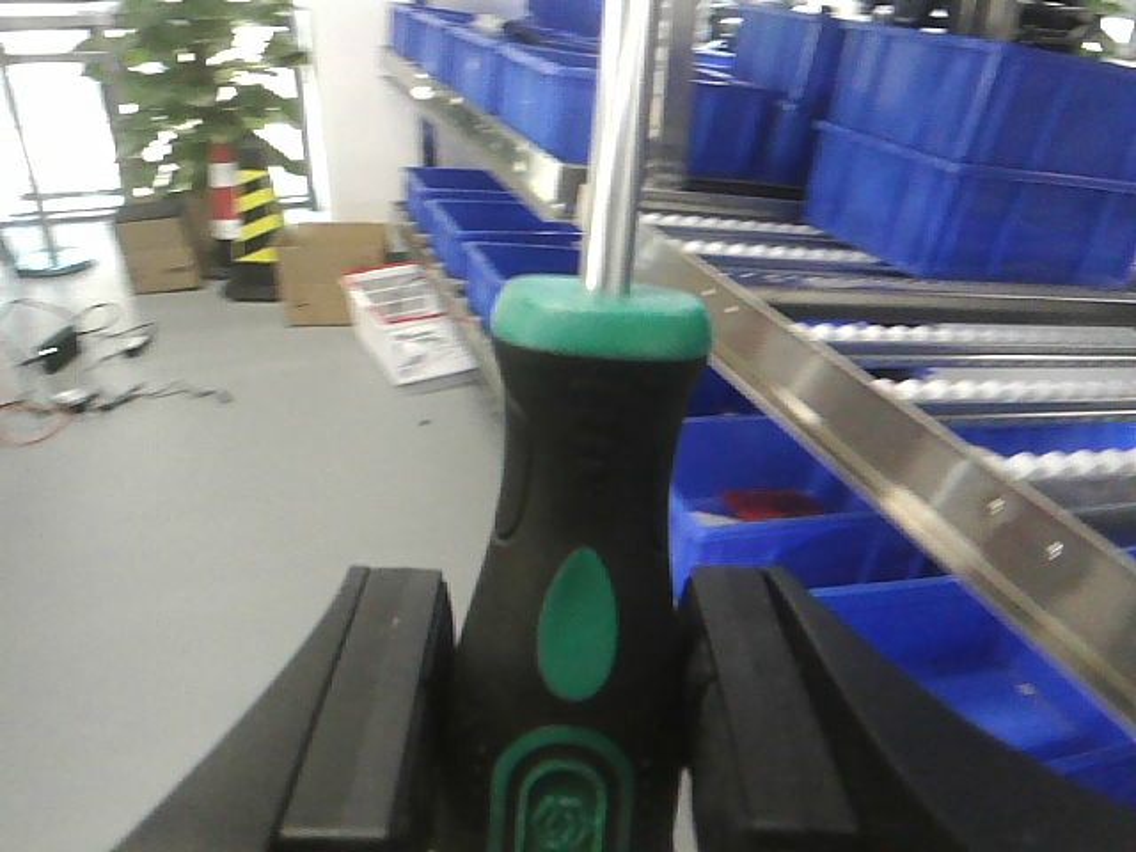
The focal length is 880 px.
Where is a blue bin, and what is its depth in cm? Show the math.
Position in the image: (984, 102)
Opposite edges: (979, 164), (998, 41)
Apparent size = √((998 - 979)² + (164 - 41)²) = 124 px
Real size ≈ 15.3 cm
Depth = focal length · real size / apparent size = 880 · 15.3 / 124 = 108.6 cm
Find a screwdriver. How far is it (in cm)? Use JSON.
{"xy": [561, 762], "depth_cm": 10.4}
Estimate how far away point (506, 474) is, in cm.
11.5
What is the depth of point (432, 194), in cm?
278.7
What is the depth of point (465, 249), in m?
2.291
